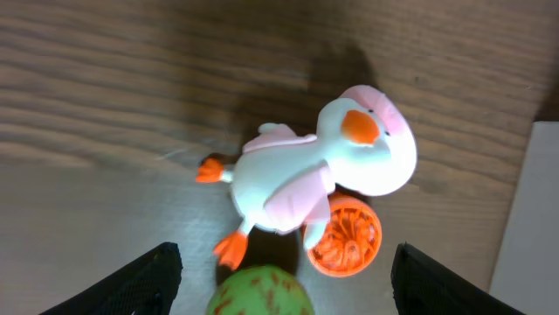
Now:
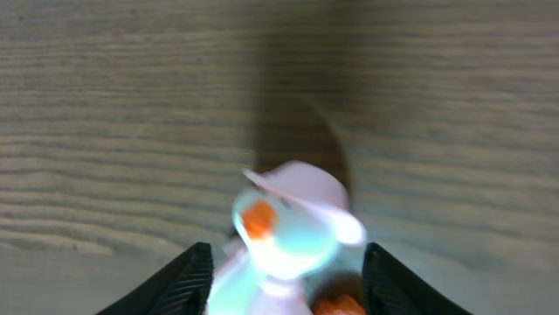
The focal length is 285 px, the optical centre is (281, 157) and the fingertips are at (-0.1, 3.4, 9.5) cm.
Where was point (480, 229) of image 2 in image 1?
[436, 162]
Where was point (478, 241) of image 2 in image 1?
[433, 172]
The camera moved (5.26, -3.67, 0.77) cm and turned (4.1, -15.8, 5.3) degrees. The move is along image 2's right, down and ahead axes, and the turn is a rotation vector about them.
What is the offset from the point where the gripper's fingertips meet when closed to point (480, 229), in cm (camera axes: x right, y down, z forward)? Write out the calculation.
In image 1: (436, 162)
Lens distortion: small
Corrected for the turn = (436, 162) rotated by (-4.1, 15.8, -5.3) degrees = (561, 164)
Parallax in x = 561 − 480 = 81 px
Pixels from centre = 561 − 281 = 280 px
Depth = (focal length × move right − pixels from centre × move ahead) / parallax = (285 × 5.26 − 280 × 0.77) / 81 = (1499.1 − 215.6) / 81 = 1283.5 / 81 = 15.8 cm
Right of the camera ≈ 11.2 cm
Down from the camera ≈ 4.0 cm
Offset = (right, down, depth) − fingertips = (11.2, 4.0, 15.8) − (-0.1, 3.4, 9.5) = (11.3, 0.6, 6.3) cm
If I closed now, would that point be between the fingertips? no
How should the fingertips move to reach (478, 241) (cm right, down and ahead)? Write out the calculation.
In image 1: (433, 172)
Lens distortion: small
Corrected for the turn = (433, 172) rotated by (-4.1, 15.8, -5.3) degrees = (558, 177)
Parallax in x = 558 − 478 = 80 px
Pixels from centre = 558 − 281 = 277 px
Depth = (focal length × move right − pixels from centre × move ahead) / parallax = (285 × 5.26 − 277 × 0.77) / 80 = (1499.1 − 213.29) / 80 = 1285.81 / 80 = 16.1 cm
Right of the camera ≈ 11.3 cm
Down from the camera ≈ 4.8 cm
Offset = (right, down, depth) − fingertips = (11.3, 4.8, 16.1) − (-0.1, 3.4, 9.5) = (11.4, 1.4, 6.6) cm
If I closed now, would that point be between the fingertips? no
